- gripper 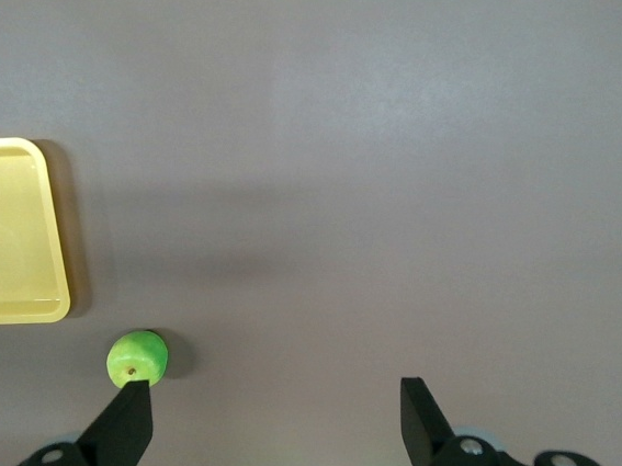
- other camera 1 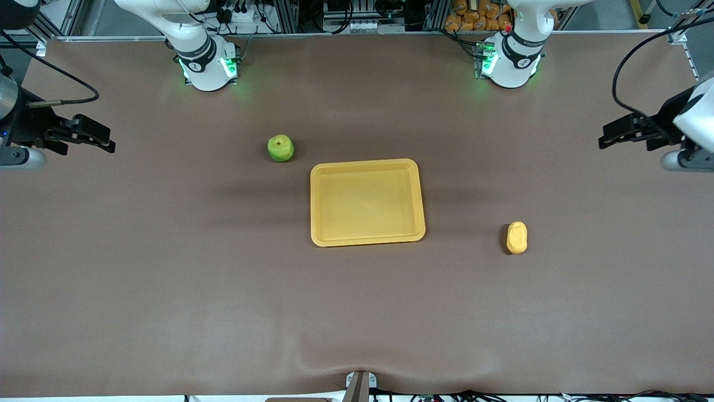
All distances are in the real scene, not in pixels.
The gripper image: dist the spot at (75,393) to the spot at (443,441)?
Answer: They're about 71.7 centimeters apart.
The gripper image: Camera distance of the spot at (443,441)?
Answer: Roughly 11.3 centimeters from the viewpoint.
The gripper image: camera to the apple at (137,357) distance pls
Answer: The depth is 57.2 centimeters.
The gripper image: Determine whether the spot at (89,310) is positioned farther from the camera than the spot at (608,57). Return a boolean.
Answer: true
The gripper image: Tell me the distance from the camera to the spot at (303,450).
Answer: It's about 67.5 centimeters away.
